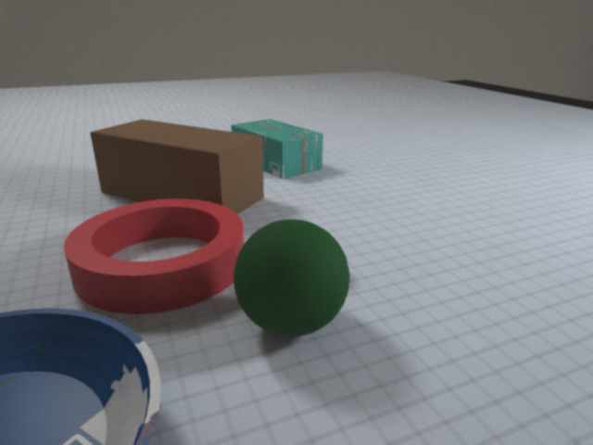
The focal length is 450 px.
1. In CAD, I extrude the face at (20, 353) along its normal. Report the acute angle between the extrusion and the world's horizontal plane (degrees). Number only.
51
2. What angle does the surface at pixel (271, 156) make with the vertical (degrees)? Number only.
0
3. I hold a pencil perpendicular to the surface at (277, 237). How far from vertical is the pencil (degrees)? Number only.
23
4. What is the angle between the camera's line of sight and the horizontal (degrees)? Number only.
25
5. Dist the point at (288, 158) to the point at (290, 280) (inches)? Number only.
10.0
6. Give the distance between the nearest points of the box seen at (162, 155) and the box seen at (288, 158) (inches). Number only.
2.0
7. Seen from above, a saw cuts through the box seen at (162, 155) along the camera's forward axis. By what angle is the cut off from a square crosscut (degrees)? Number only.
28
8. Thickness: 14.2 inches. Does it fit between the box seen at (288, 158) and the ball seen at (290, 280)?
No.
